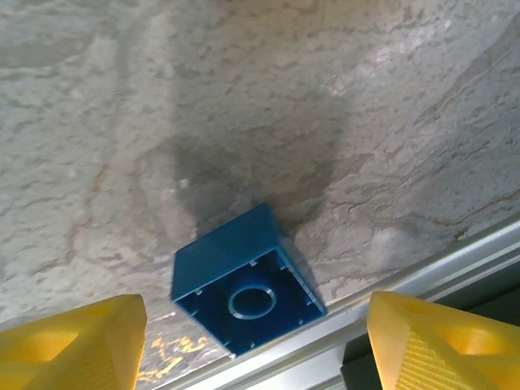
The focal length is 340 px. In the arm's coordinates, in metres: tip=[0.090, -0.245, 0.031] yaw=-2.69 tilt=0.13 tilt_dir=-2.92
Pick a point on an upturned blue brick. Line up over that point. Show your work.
Upturned blue brick: pixel (245, 293)
Going straight down, the gripper lands at: (254, 304)
Gap right in the picture ≈ -0.002 m
Gap up in the picture ≈ 0.001 m
Picture right, in the arm's axes = (cos(yaw), sin(yaw)) = (cos(-2.69), sin(-2.69)) = (-0.900, -0.436)
Picture up, in the arm's axes = (-sin(yaw), cos(yaw)) = (0.436, -0.900)
Move = gap right · picture right + gap up · picture up = -0.002 · (-0.900, -0.436) + 0.001 · (0.436, -0.900) = (0.002, 0.000) m
Goal = tip + move = (0.090, -0.245) + (0.002, 0.000) = (0.092, -0.245) m
Distance to move = √(0.002² + 0.000²) = 0.002 m
Lined up before moving (within 0.02 m)? 0.002 < 0.02, so yes
